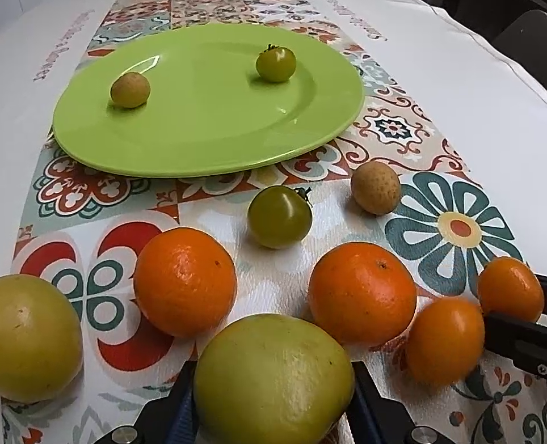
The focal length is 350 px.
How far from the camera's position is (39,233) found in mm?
163

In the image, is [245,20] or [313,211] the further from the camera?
[245,20]

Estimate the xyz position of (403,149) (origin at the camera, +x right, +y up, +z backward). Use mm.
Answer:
(85, 51, -219)

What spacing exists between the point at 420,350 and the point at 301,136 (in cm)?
12.5

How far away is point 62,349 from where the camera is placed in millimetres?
99

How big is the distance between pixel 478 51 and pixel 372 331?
49.2 cm

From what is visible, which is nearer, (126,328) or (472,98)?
(126,328)

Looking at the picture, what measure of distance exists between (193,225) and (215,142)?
0.053 metres

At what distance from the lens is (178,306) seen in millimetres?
110

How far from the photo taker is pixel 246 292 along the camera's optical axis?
147 millimetres

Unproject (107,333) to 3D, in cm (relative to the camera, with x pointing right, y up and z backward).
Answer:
(-7.1, -4.5, -13.1)

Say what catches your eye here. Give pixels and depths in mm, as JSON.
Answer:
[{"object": "green tomato", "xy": [276, 64], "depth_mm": 234}, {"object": "small brown fruit", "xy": [130, 89], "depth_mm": 211}, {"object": "green plate", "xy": [209, 100], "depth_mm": 233}, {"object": "large yellow-green fruit", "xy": [272, 391], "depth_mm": 77}]

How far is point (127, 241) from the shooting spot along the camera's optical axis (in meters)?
0.161

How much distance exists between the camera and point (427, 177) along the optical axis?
0.663 ft

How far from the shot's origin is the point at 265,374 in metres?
0.079

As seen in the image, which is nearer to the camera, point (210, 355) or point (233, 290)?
point (210, 355)

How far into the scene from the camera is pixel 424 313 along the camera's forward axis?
120 millimetres

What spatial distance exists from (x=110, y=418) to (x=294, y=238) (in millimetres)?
108
